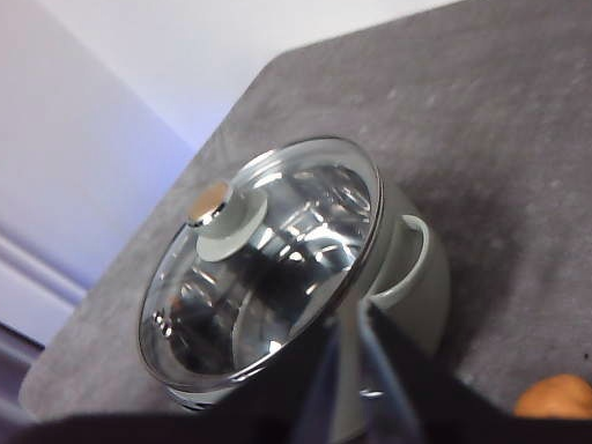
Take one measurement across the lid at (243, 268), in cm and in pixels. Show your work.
Real size ~ 23.4 cm
Endpoints: (145, 360), (366, 154)
Apparent size = sqrt((366 - 145)**2 + (360 - 154)**2) = 302 px
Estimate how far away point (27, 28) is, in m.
1.326
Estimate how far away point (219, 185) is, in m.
0.402
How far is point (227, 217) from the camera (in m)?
0.392
